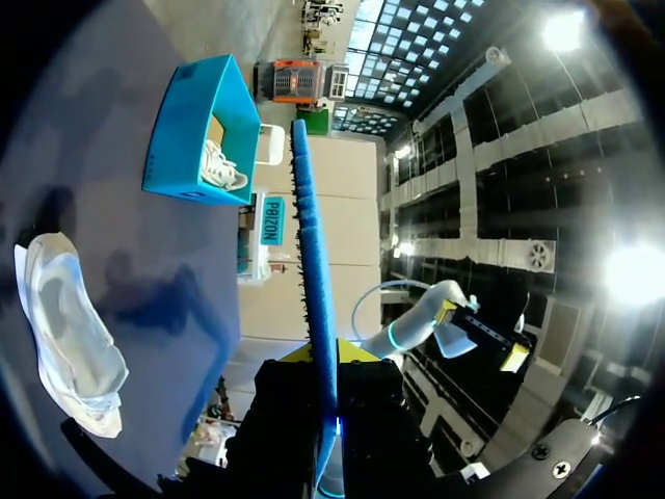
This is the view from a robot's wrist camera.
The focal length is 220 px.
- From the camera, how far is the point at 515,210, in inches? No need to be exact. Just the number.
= 129
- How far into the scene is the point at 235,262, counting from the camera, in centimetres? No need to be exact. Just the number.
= 95
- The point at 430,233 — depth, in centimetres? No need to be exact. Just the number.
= 598
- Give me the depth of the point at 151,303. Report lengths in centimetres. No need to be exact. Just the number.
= 34
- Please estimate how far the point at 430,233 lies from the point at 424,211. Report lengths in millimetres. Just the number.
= 763
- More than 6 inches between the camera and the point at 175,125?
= yes
